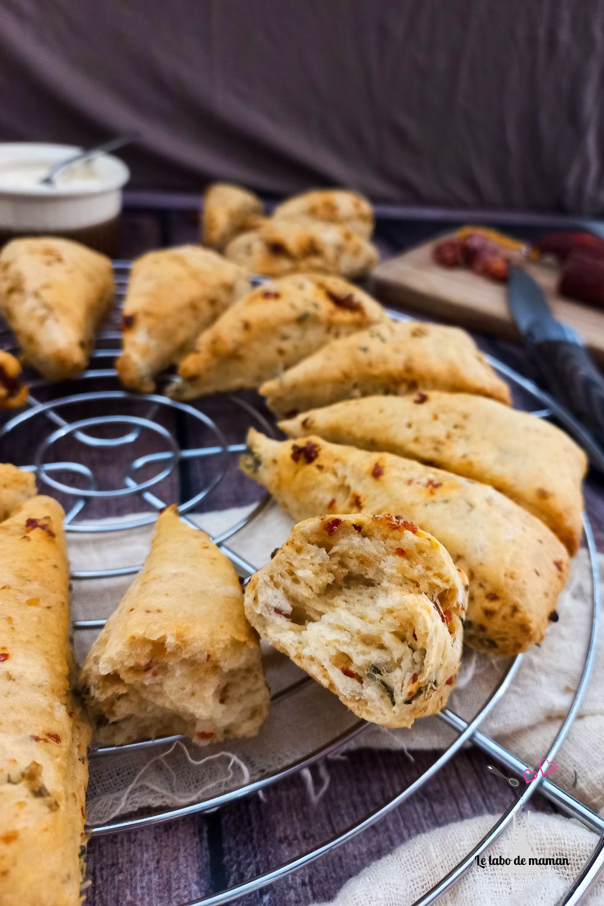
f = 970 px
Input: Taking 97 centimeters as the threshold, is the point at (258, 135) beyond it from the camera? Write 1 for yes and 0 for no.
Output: 0
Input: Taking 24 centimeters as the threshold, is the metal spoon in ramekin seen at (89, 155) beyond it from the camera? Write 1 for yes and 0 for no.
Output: 1
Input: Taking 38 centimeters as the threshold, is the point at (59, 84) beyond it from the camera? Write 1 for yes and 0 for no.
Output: 1
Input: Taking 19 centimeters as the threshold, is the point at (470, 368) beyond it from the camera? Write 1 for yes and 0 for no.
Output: 1
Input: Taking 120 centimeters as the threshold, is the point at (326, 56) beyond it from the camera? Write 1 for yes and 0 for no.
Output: 0
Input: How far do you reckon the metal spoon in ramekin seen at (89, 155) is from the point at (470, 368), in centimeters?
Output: 27.5
